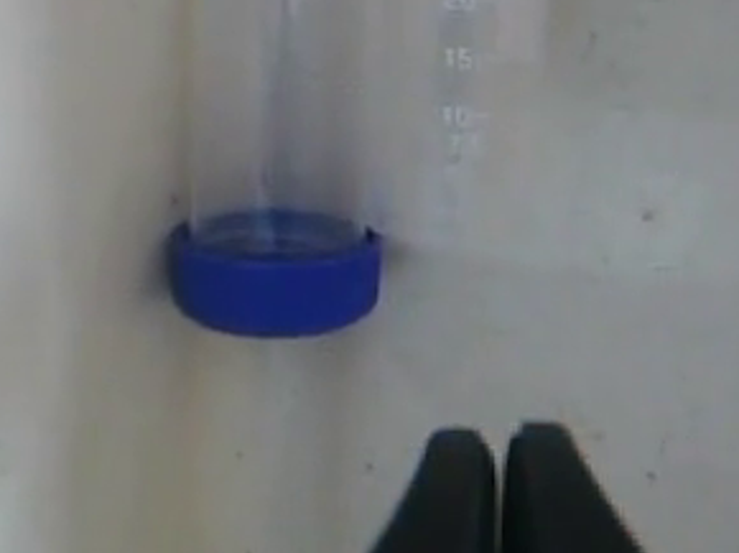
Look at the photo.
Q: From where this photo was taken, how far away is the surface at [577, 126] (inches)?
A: about 8.4 inches
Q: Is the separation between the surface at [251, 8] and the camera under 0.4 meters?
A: yes
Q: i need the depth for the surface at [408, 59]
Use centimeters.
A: about 21.6 centimeters
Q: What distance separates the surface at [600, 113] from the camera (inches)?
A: about 8.3 inches
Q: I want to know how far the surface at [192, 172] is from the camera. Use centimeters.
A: about 22.5 centimeters
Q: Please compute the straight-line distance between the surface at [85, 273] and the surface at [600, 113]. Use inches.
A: about 3.4 inches
